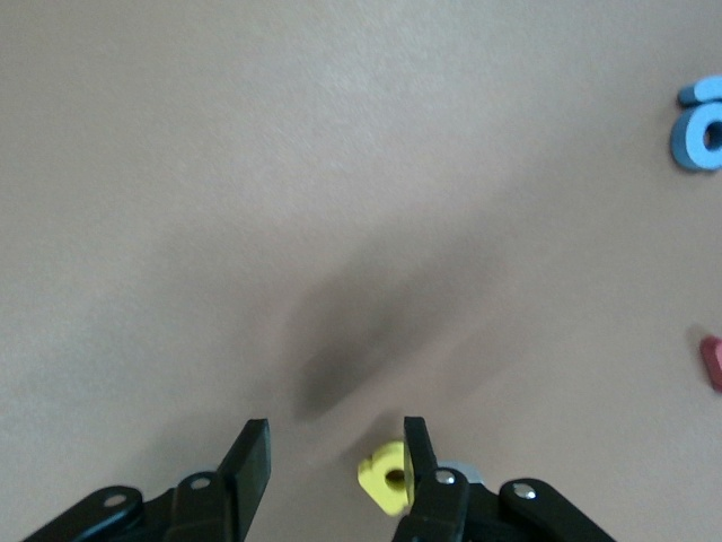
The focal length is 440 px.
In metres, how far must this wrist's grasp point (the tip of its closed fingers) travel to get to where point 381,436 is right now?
0.025

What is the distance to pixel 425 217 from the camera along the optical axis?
169 millimetres

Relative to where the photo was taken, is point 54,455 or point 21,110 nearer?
point 21,110

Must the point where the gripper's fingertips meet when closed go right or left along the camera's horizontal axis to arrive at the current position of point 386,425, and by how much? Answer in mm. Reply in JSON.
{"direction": "right", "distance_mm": 19}

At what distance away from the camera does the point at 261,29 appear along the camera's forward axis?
152 millimetres

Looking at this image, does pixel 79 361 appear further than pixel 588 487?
No

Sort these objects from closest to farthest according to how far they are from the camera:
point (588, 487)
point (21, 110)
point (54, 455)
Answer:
point (21, 110)
point (54, 455)
point (588, 487)

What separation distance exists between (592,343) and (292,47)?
16.6 centimetres

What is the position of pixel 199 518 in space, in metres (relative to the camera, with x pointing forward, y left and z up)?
(0.094, 0.036, -0.052)

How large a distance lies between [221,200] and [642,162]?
0.540ft

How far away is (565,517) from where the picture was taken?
0.316 ft

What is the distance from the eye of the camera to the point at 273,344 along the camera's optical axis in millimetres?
171

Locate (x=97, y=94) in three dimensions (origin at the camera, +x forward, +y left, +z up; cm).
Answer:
(15.1, 9.3, 6.3)

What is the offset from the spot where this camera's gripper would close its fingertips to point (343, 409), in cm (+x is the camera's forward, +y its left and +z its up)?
(1.4, -0.2, 0.8)

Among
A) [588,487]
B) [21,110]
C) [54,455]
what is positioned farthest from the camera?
[588,487]

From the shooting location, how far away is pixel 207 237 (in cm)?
16.2

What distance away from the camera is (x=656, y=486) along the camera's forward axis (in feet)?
0.648

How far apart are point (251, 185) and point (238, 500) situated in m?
0.104

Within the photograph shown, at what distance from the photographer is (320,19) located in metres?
0.154

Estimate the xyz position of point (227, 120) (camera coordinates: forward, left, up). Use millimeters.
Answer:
(156, 49, 56)

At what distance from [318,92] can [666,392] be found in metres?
0.193

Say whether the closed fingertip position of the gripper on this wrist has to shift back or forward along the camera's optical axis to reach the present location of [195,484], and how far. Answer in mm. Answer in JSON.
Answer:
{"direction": "back", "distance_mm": 52}

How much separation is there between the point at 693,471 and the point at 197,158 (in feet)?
0.824

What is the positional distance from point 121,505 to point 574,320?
0.554 feet

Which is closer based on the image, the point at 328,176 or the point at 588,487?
the point at 328,176

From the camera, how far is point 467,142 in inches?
6.51

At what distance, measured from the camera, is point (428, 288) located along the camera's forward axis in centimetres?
17.3
